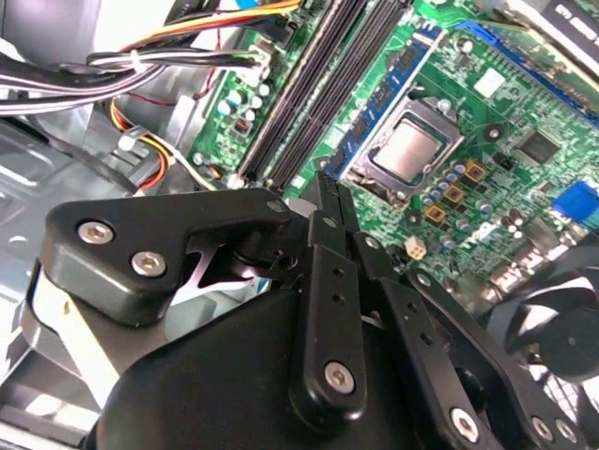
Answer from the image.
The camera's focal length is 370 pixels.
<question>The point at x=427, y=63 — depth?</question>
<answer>20.9 cm</answer>
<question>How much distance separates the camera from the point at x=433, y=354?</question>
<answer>8.3 cm</answer>
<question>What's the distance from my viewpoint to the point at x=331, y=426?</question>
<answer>6.2 cm</answer>
